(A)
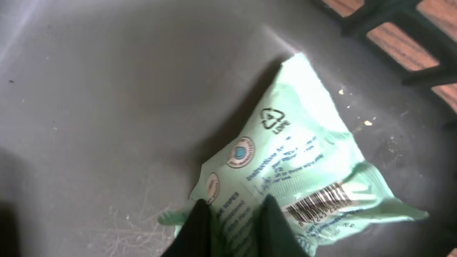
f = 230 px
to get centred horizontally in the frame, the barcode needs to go left.
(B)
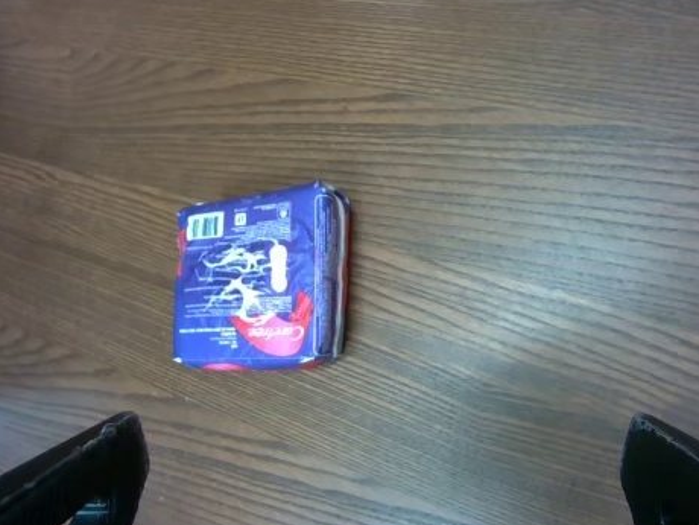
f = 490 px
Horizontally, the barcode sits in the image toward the left.
